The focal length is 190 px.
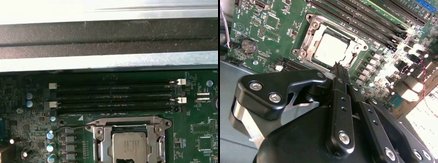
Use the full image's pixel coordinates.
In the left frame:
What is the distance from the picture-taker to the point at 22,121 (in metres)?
0.22

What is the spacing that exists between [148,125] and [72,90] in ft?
0.32

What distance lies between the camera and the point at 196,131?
0.721ft

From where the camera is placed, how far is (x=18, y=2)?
0.25 metres

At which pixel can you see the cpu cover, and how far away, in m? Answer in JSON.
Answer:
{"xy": [98, 145], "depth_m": 0.216}

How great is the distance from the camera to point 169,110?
0.22 m

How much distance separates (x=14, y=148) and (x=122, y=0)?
8.94 inches

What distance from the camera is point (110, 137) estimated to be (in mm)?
215

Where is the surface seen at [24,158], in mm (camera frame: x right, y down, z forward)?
(-100, 92, 221)

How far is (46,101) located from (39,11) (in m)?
0.12

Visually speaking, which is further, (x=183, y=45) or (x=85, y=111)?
(x=85, y=111)

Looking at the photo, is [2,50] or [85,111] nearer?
[2,50]

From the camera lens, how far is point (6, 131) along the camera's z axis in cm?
22.4

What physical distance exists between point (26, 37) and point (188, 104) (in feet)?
0.65

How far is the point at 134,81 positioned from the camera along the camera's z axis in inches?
8.76

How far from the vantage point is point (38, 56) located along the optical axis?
76 mm

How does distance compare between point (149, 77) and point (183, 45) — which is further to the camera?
point (149, 77)

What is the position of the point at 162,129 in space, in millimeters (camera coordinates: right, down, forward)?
(62, 55, 213)
